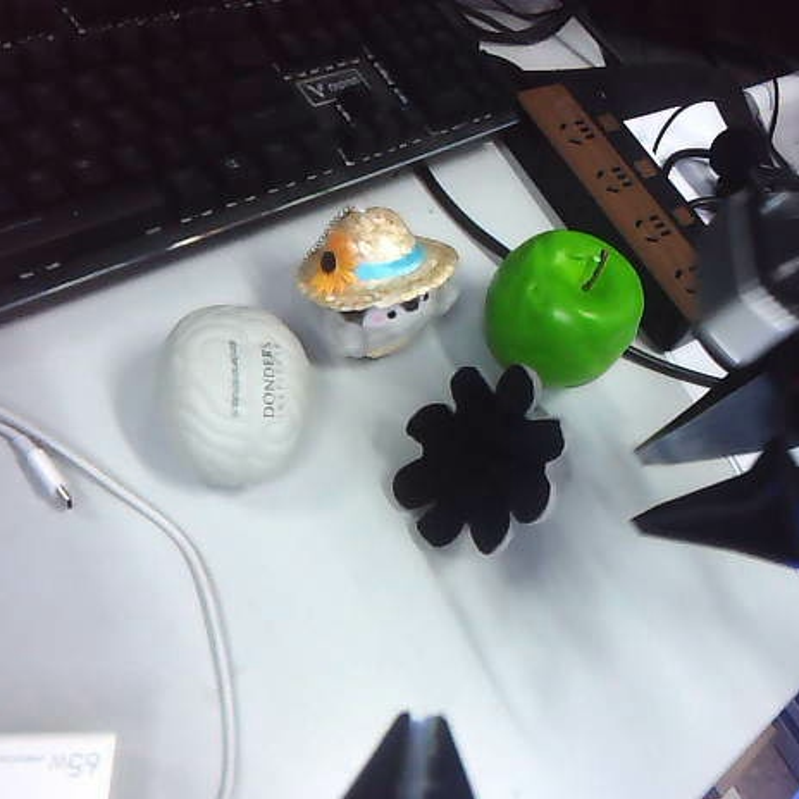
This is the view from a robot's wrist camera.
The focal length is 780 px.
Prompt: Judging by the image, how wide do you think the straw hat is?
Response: 4.9 centimeters

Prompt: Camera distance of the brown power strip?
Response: 49.2 centimeters

